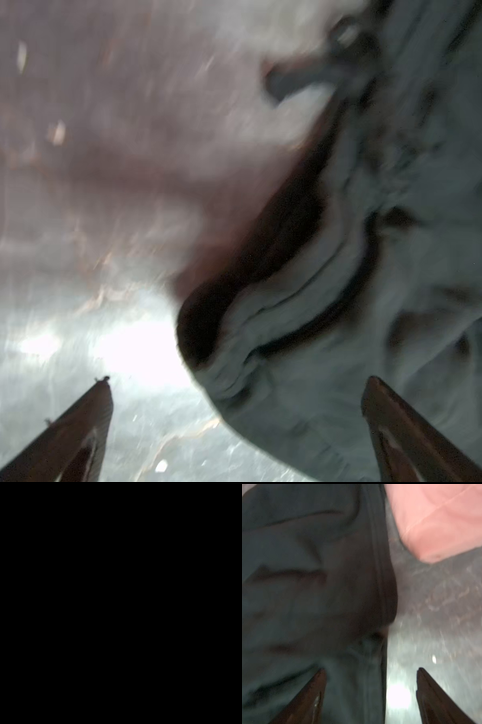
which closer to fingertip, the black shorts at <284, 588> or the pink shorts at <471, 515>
black shorts

